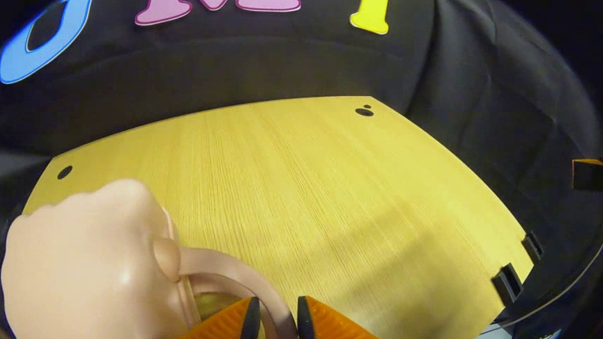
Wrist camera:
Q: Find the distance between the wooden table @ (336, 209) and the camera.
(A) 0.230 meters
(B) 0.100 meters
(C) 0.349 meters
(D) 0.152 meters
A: C
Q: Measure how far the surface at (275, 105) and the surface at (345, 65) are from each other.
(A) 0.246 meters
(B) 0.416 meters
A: A
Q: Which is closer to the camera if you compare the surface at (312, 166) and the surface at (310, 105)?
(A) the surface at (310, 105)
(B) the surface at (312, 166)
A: B
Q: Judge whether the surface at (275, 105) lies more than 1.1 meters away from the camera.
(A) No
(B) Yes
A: A
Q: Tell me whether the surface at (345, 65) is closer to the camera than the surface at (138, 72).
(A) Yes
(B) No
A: B
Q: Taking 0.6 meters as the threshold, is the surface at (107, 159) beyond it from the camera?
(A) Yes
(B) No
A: B
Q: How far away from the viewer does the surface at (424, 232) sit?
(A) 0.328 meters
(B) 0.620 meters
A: A
